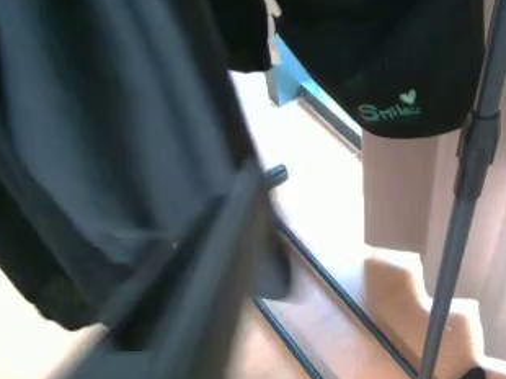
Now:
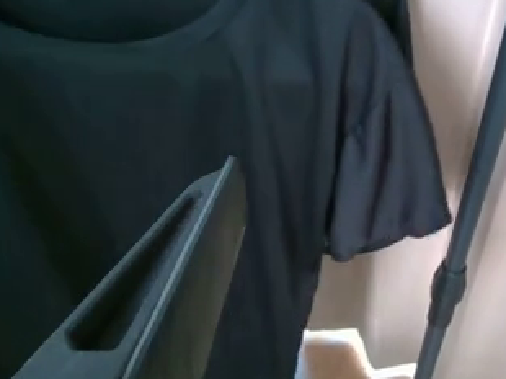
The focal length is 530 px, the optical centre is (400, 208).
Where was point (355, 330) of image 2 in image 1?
[416, 255]
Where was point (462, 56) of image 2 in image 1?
out of view
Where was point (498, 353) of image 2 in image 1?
out of view
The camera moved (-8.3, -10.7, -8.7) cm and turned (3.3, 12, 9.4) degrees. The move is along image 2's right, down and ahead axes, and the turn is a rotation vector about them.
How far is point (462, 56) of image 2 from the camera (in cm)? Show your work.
Same point in image 1: out of view, so can't triangulate
Estimated depth ≈ 65.2 cm
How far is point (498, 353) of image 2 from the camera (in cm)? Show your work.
Same point in image 1: out of view, so can't triangulate
Estimated depth ≈ 98.9 cm
